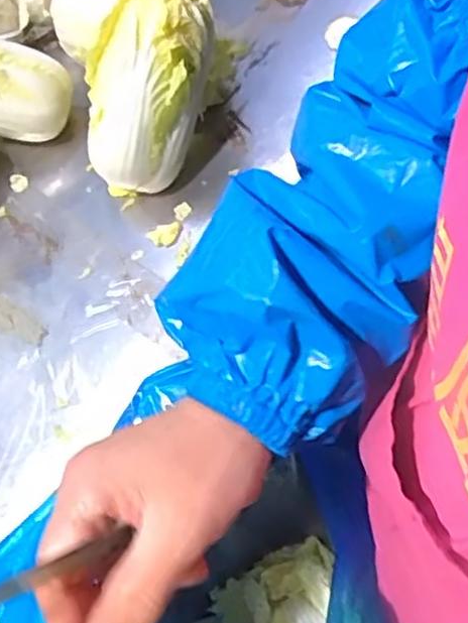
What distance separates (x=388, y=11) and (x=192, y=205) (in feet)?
0.98

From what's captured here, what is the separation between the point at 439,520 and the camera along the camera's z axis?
0.30 metres

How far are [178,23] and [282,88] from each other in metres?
0.14

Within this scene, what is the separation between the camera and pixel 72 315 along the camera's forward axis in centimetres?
55.3

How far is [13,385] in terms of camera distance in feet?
1.77

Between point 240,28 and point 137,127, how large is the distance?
18.5cm

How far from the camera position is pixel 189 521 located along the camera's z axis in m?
0.28

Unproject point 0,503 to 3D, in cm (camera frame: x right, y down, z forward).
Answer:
(-15.0, 12.6, 49.7)

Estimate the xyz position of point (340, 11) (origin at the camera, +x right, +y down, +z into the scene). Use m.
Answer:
(0.107, -0.298, 0.664)

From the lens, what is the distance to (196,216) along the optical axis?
57.8 cm

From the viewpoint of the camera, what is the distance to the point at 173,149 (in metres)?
0.56

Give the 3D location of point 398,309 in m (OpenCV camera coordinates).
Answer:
(0.075, -0.001, 0.305)

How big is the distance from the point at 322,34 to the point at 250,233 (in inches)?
16.20

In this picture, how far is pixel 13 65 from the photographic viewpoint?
23.22 inches

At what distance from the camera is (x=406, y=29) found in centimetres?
29.5

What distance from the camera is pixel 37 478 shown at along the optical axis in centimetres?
50.2

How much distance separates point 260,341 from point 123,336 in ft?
0.82
